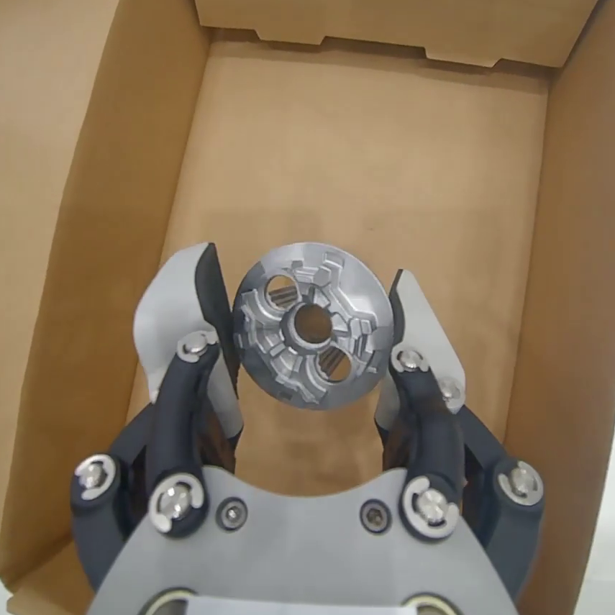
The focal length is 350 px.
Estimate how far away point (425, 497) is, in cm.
6.2
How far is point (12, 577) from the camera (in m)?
0.136
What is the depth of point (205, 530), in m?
0.062
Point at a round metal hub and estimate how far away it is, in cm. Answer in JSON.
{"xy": [307, 344], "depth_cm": 11.8}
